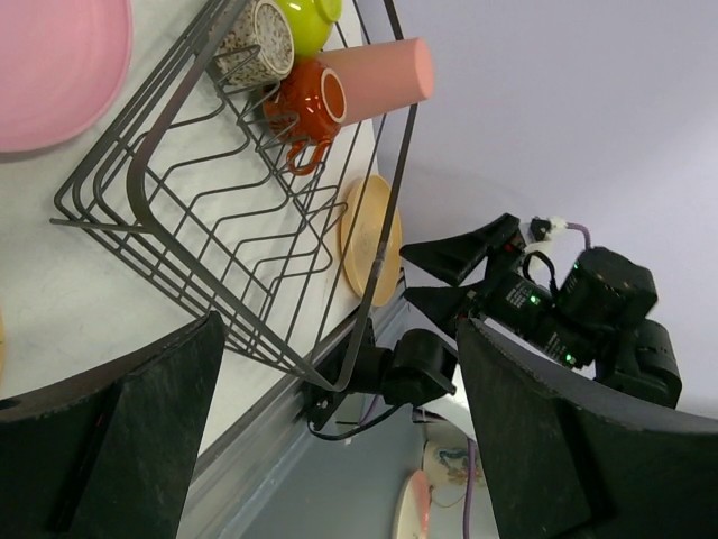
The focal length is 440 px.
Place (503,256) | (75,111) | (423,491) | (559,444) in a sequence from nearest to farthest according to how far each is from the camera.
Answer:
(559,444) < (75,111) < (503,256) < (423,491)

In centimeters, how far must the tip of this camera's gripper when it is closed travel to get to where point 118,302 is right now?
22.6

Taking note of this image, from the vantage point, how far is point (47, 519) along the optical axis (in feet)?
0.23

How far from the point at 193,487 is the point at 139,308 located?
0.16m

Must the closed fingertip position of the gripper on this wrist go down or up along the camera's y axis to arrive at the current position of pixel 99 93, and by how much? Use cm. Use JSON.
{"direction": "up", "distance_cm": 13.0}

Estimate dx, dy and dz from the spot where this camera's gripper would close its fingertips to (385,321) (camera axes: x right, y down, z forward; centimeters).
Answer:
(5.5, 6.8, 61.6)

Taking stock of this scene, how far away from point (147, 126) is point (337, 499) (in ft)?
1.69

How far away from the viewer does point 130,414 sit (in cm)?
9.0

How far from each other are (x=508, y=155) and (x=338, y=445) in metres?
0.51

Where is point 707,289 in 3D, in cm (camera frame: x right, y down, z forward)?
(52.7, 2.5, 65.3)

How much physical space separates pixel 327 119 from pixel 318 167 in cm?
13.6

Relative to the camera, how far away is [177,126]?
345mm

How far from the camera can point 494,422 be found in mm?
112

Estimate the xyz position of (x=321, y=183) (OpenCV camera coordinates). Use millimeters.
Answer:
(-46, -114, 564)

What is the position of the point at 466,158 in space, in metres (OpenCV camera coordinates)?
(0.181, -0.188, 0.727)

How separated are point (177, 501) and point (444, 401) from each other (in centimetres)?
45.0

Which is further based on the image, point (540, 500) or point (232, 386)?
point (232, 386)

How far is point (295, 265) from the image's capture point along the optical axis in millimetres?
511

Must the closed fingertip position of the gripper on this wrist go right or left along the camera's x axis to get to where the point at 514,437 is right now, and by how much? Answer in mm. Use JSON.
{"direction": "right", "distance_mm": 41}

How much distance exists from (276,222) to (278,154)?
0.07m

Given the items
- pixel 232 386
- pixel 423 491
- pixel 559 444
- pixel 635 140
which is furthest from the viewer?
pixel 423 491

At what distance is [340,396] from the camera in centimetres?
58.8

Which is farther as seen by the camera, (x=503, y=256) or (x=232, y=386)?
(x=503, y=256)

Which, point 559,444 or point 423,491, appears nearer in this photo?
point 559,444

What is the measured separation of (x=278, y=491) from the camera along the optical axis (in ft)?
1.55

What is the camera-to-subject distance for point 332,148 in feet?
1.94

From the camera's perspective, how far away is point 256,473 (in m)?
0.44
